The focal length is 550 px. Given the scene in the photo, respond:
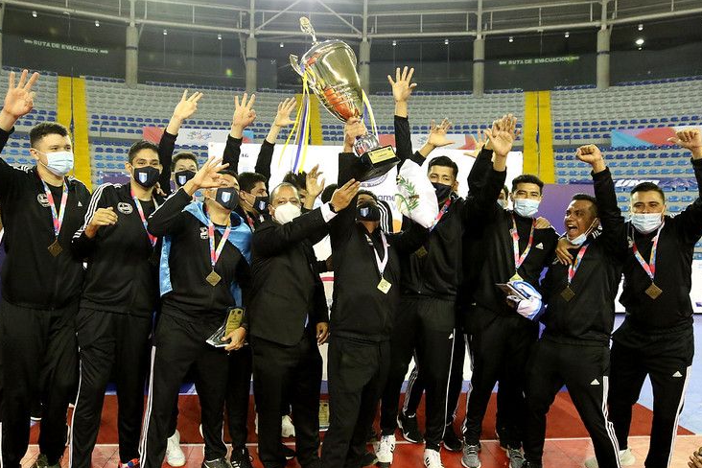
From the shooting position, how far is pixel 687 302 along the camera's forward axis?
3.47 m

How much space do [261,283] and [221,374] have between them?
66 centimetres

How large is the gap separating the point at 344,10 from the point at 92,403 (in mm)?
20205

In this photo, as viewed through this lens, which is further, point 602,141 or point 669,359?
point 602,141

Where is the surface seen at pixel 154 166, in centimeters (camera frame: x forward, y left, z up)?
(336, 121, 42)

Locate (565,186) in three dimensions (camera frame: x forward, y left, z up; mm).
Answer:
(7782, -3005, 665)

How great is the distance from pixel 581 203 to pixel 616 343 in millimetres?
948

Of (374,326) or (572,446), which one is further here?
(572,446)

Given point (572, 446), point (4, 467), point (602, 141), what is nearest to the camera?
point (4, 467)

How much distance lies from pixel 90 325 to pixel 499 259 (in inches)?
102

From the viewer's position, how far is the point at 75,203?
3187 mm

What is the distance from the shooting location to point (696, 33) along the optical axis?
19329mm

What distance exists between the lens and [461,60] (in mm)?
21347

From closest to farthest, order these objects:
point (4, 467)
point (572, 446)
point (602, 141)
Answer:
point (4, 467), point (572, 446), point (602, 141)

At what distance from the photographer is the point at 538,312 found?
3493 mm

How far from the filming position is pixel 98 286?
3.11 meters

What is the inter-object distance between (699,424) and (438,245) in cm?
320

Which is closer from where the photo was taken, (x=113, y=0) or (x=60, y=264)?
(x=60, y=264)

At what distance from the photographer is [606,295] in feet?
11.1

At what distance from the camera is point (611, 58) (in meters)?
20.3

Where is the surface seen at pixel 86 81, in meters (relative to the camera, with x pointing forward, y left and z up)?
(19.06, 9.25, 5.32)

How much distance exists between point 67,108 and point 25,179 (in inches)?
687

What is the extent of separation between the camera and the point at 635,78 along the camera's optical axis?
20.2 meters
